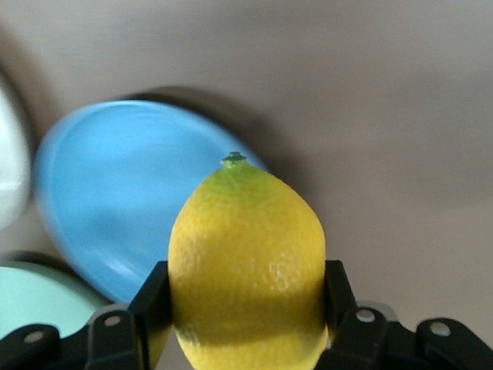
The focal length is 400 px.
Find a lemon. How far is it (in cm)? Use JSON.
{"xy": [247, 242], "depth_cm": 13.6}
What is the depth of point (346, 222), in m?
0.28
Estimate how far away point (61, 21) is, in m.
0.28
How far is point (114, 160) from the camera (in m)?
0.30
